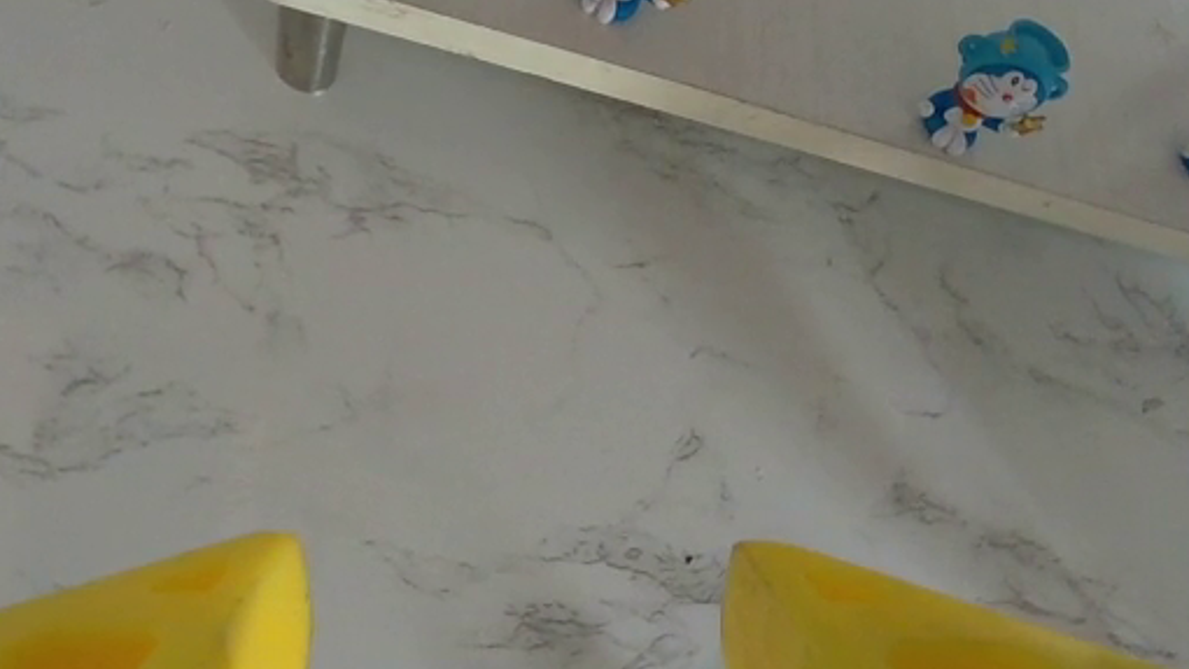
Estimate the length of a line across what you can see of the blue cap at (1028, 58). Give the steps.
Real size: about 3.3 cm
Edge pixels: (962, 39), (1065, 69)
Apparent size = sqrt((1065 - 962)^2 + (69 - 39)^2) = 107 px
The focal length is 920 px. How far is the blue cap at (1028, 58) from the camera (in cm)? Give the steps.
Depth = focal length * real size / apparent size = 920 * 3.3 / 107 = 28.4 cm
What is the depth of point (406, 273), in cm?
31.7
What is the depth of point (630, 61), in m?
0.299
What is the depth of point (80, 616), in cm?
7.2
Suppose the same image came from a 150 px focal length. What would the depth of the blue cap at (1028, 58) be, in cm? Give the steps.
Depth = focal length * real size / apparent size = 150 * 3.3 / 107 = 4.6 cm
